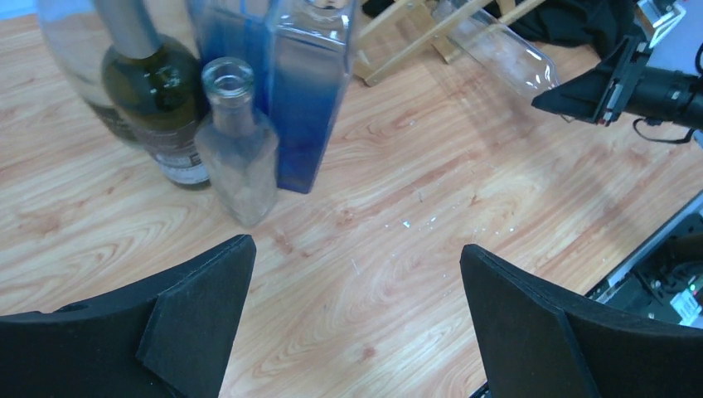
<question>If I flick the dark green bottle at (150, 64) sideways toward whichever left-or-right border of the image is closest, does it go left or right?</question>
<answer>Left.</answer>
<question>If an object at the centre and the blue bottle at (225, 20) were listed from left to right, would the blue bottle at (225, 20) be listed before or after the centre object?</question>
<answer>Before.</answer>
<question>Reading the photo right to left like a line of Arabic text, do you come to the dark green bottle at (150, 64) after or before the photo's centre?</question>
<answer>After.</answer>
